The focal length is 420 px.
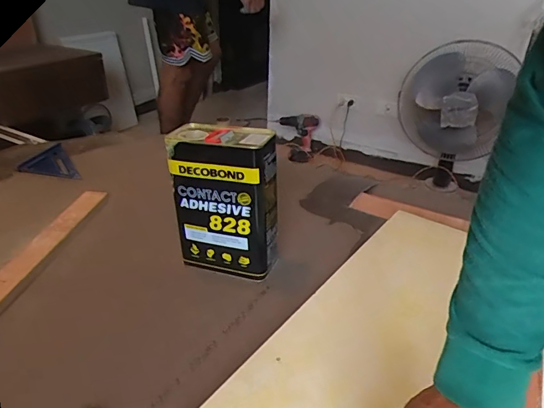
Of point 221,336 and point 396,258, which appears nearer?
point 221,336

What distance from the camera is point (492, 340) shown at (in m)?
0.33

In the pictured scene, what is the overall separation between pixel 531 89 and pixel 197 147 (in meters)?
0.46

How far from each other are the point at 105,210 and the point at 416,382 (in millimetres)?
709

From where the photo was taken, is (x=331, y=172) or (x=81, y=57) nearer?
(x=81, y=57)

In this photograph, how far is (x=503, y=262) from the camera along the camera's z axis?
0.32m

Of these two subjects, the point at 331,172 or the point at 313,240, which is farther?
the point at 331,172

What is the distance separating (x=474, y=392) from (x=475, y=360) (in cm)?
2.8

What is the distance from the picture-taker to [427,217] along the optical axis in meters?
0.89

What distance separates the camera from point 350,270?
720 millimetres

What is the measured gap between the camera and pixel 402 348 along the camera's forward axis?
0.57 m

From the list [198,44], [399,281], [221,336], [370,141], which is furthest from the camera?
[370,141]

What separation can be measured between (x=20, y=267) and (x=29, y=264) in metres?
0.02

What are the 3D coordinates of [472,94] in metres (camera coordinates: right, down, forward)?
(0.620, -0.338, 1.297)

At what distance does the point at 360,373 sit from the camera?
545 mm

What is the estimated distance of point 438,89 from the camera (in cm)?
140.1

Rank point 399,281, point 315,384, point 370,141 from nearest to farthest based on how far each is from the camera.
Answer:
1. point 315,384
2. point 399,281
3. point 370,141

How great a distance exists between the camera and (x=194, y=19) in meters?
1.43

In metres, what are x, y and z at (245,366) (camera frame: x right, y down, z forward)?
(-0.035, 0.212, 0.545)

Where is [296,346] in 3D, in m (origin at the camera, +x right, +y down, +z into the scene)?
(0.034, 0.197, 0.577)

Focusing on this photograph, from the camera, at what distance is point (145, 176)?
976mm

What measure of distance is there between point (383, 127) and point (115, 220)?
126.6 cm

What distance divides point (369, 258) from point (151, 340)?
0.39 meters
